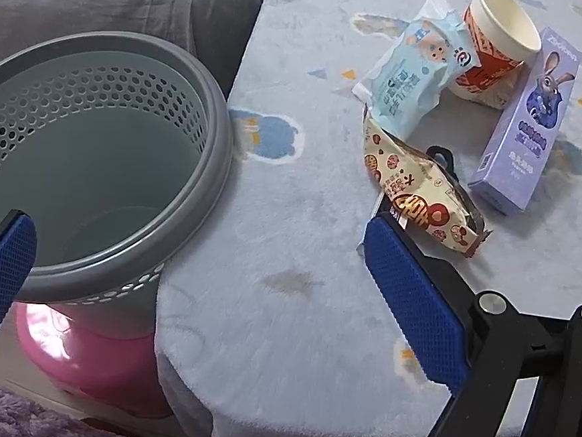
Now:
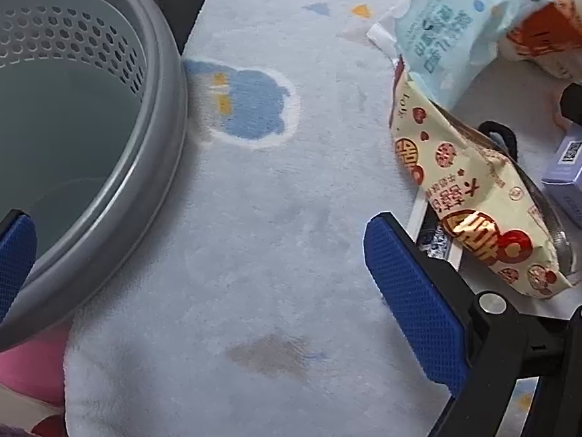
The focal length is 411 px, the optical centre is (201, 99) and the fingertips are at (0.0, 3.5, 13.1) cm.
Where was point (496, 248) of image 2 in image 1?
[426, 216]
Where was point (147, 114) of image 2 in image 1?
[211, 141]
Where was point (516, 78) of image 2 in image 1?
[465, 115]
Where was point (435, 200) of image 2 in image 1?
[388, 189]
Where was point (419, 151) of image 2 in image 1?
[377, 161]
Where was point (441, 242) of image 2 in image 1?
[394, 215]
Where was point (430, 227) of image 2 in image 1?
[386, 206]
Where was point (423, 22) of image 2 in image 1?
[389, 81]
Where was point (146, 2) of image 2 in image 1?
[201, 67]
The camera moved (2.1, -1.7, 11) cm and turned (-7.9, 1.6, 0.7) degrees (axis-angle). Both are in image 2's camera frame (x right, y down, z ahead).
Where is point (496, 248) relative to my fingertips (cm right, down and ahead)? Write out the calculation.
Match in image 1: (426, 216)
Lens distortion: too large to triangulate
Estimated depth ≈ 11.9 cm
Right of the camera ≈ 11.2 cm
Down from the camera ≈ 5.6 cm
From the fingertips = (right, down, depth) − fingertips = (11.2, 5.6, 11.9) − (0.0, 3.5, 13.1) = (11.2, 2.1, -1.2) cm
Between the fingers? no
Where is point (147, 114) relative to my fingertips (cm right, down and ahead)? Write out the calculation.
Match in image 1: (211, 141)
Lens distortion: small
Corrected for the turn = (211, 141) rotated by (7.9, -1.6, -0.7) degrees = (200, 84)
Parallax in x = 200 − 147 = 53 px
Pixels from centre = 200 − 201 = -1 px
Depth = (focal length × move right − pixels from centre × move ahead) ÷ parallax = (411 × 2.1 − (-1) × 11) ÷ 53 = (863.1 − (-11)) ÷ 53 = 874.1 ÷ 53 = 16.5 cm
Right of the camera = (x − centre x) × depth ÷ focal length = (147 − 201) × 16.5 ÷ 411 = -2.2 cm
Down from the camera = (y − centre y) × depth ÷ focal length = (114 − 99) × 16.5 ÷ 411 = 0.6 cm
From the fingertips = (right, down, depth) − fingertips = (-2.2, 0.6, 16.5) − (0.0, 3.5, 13.1) = (-2.2, -2.9, 3.4) cm
Between the fingers? no
